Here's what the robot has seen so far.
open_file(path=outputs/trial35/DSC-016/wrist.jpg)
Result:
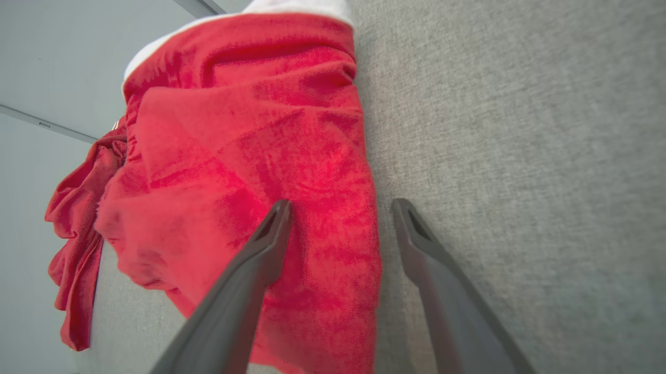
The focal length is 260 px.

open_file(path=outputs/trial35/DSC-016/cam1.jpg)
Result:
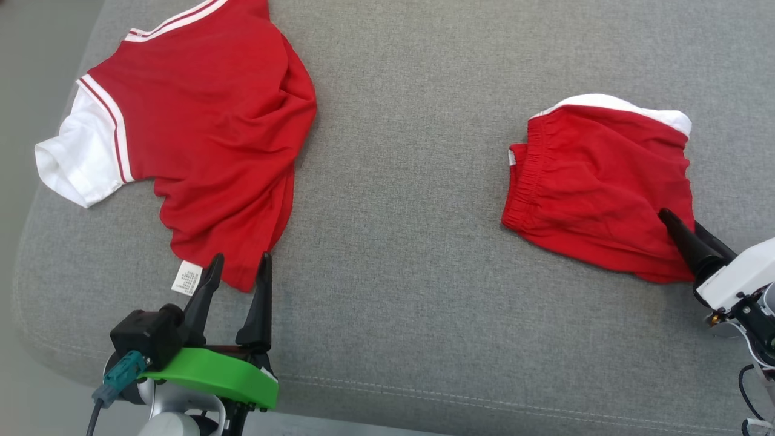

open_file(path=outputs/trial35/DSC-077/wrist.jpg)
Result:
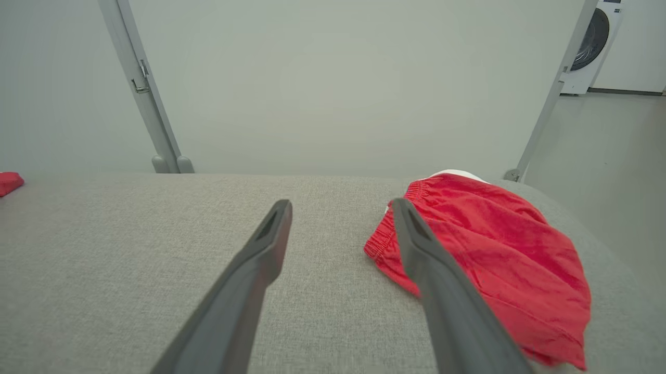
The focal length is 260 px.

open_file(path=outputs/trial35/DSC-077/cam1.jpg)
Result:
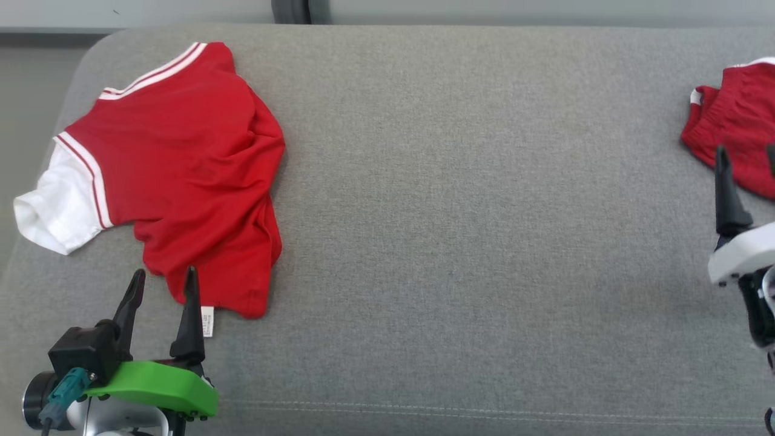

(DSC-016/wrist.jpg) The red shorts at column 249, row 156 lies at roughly 4.2 inches from the camera.
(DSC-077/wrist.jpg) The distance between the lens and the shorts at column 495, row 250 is 8.3 inches.
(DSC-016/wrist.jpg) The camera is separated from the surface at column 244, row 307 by 2.6 inches.
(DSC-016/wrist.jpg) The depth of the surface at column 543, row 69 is 3.2 inches.
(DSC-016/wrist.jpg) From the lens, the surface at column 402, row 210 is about 3.6 inches away.
